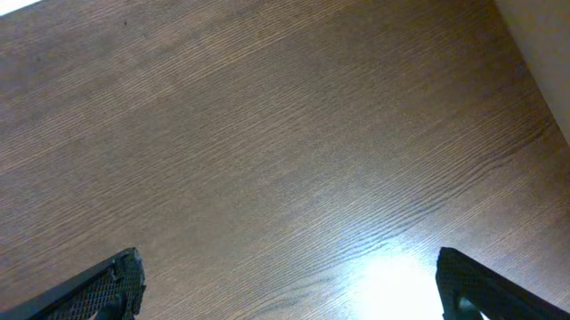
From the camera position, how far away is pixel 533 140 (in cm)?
37.4

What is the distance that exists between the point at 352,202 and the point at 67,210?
0.305 metres

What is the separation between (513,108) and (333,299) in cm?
33.5

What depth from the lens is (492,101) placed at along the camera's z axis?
369mm

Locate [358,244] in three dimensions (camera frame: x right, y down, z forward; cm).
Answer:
(8.8, 10.0, 33.4)

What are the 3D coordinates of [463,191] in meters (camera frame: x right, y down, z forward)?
(0.225, 0.041, 0.356)

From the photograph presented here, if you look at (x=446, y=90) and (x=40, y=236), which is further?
(x=446, y=90)

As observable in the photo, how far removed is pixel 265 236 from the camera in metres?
0.320

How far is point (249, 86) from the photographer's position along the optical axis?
32.6 cm

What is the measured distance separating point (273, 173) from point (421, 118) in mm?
195

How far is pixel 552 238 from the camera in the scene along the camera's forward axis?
37.1 cm

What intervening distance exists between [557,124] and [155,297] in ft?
1.775

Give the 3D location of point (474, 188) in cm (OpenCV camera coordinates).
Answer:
(24.0, 3.8, 35.9)

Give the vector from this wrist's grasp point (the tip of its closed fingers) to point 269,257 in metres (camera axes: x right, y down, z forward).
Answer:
(-0.014, 0.074, 0.225)

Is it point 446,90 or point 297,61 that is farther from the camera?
point 446,90

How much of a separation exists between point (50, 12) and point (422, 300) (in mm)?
525

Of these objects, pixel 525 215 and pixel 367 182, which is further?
pixel 525 215

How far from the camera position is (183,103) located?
31.5cm

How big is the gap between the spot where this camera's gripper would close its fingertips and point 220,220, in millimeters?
232

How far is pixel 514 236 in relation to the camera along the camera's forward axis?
36.3 centimetres

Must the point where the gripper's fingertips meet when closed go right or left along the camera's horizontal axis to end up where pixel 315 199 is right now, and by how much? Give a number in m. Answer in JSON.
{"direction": "right", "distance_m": 0.038}

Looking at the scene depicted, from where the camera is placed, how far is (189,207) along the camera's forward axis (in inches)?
12.22

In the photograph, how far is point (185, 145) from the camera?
0.313m

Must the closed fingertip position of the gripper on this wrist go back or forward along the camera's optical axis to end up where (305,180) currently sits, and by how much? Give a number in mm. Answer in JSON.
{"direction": "forward", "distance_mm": 234}

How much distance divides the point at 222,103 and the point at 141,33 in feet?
0.380
